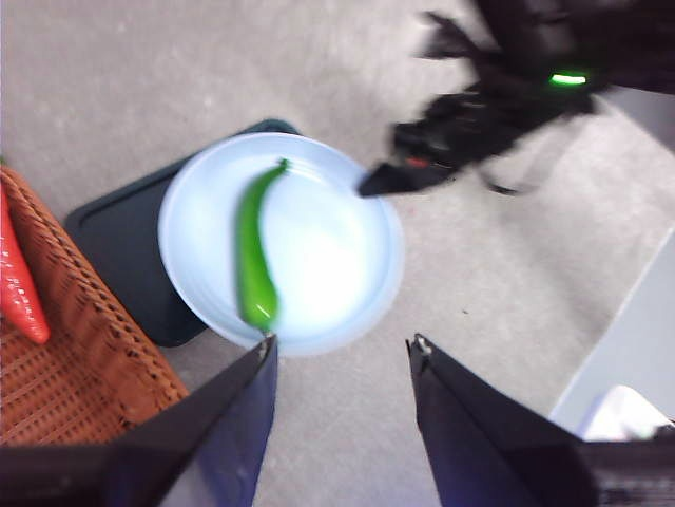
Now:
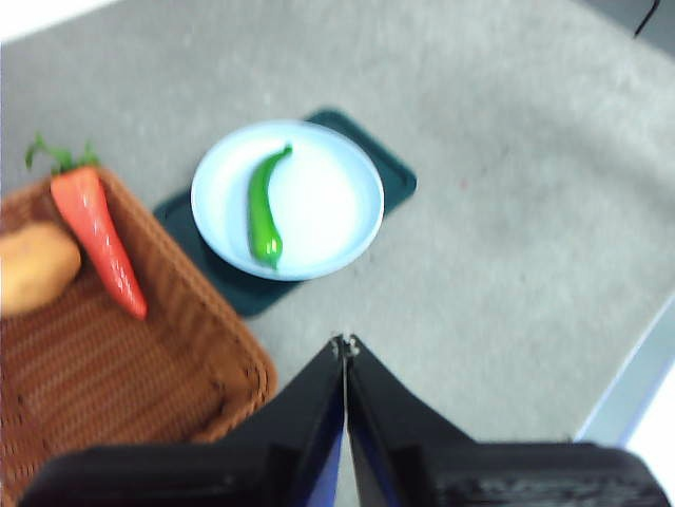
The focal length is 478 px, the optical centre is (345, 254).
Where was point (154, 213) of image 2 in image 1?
[66, 221]
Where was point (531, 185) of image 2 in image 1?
[476, 215]
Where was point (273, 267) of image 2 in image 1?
hidden
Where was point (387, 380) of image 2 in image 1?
on the gripper
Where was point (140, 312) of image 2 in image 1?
[41, 337]
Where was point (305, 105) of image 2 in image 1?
[250, 112]
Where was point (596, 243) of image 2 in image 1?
[535, 278]
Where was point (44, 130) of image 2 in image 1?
out of view
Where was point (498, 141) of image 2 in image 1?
hidden
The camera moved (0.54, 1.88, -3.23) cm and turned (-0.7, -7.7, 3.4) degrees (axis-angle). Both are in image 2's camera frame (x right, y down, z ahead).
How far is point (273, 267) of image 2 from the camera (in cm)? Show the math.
Same point in image 1: hidden, so can't triangulate
Estimated depth: about 47.5 cm
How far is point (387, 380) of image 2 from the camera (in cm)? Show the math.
Same point in image 1: it moves with the camera, so can't triangulate
Estimated depth: about 10.1 cm
